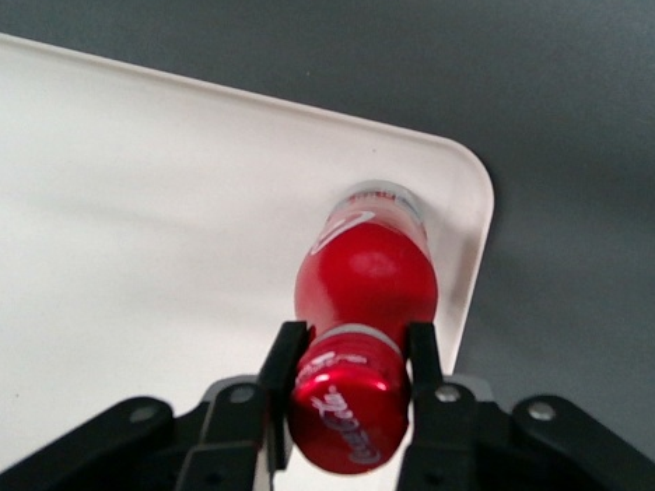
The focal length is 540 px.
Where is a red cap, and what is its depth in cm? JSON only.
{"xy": [347, 421], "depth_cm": 11.4}
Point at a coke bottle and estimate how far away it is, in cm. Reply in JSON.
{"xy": [367, 281], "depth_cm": 16.0}
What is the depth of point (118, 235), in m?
0.31
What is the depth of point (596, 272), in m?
0.30
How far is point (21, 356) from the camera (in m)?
0.31
